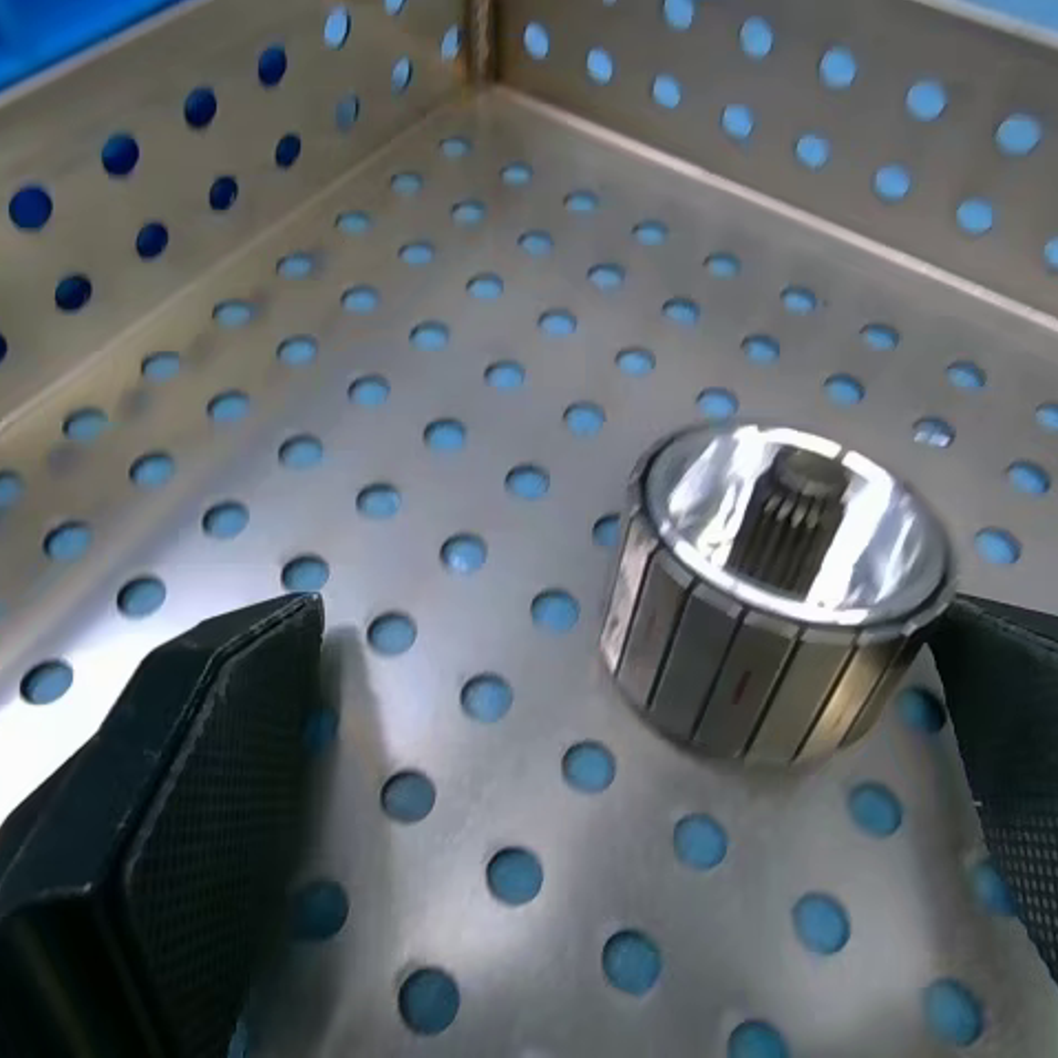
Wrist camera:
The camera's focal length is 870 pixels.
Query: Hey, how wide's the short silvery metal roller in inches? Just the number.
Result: 1.2
